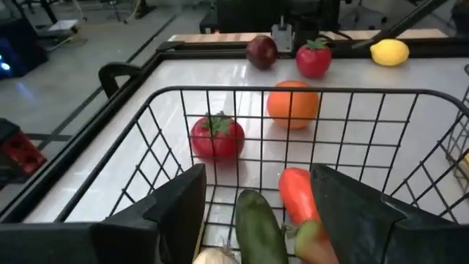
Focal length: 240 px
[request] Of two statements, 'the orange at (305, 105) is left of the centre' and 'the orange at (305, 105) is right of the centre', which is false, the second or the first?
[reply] The first
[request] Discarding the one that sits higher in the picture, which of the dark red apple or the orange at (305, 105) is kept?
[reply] The orange
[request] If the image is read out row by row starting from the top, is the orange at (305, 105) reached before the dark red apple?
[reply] No
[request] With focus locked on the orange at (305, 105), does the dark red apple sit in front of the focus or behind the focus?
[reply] Behind the focus
